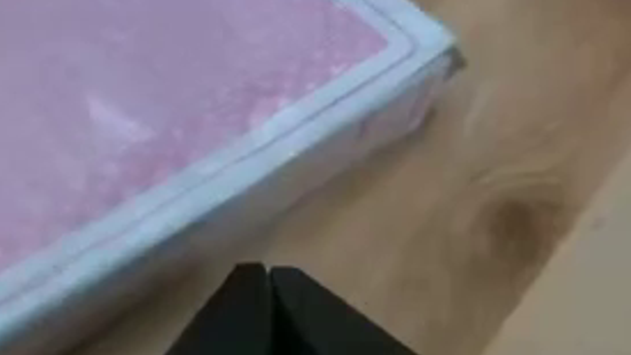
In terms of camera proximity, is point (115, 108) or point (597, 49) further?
point (597, 49)

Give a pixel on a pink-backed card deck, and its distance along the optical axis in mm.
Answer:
[99, 99], 102 mm

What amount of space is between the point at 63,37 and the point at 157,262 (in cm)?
3.7

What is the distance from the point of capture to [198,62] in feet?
0.36

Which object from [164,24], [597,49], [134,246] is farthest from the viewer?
[597,49]

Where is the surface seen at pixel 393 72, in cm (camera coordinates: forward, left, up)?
(11.8, -1.2, 1.6)

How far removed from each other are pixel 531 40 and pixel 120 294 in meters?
0.10

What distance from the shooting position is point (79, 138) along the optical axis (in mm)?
97

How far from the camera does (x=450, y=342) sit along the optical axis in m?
0.12

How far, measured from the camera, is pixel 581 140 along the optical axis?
14.8cm

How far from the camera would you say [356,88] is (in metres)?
0.12

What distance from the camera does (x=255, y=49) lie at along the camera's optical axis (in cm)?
11.4

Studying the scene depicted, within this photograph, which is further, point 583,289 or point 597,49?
point 597,49

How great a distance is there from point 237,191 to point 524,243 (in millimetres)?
55

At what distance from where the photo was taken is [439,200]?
0.434 feet

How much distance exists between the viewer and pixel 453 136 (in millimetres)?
141

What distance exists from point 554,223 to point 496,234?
1.1 centimetres

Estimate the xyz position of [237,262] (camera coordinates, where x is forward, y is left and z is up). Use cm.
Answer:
(11.6, 1.3, -1.3)
